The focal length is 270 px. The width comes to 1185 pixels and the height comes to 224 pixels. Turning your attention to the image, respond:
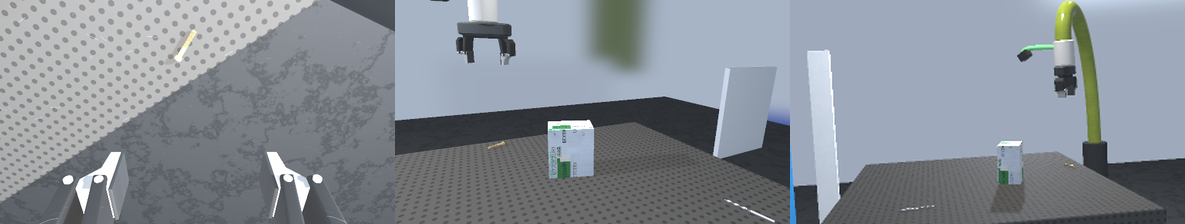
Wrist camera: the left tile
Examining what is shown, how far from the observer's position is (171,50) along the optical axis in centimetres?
34.2

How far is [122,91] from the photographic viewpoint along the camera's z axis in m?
0.372

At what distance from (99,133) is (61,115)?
5.8cm

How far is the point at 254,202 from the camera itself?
195.6 cm

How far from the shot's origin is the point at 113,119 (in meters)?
0.398

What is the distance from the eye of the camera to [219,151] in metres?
1.667

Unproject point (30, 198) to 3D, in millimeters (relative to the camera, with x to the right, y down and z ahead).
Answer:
(-1104, 572, 1834)

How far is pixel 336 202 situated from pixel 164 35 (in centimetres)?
211.3

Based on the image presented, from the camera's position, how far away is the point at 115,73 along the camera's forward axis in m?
0.357

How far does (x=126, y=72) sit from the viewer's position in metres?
0.356

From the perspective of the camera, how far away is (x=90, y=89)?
36.9 centimetres

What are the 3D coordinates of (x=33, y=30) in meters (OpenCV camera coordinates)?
(-0.193, -0.096, 0.321)

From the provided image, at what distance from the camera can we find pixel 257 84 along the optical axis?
1.414 meters

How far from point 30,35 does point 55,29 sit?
31 mm

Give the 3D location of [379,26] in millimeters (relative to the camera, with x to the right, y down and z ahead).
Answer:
(862, -408, 1259)
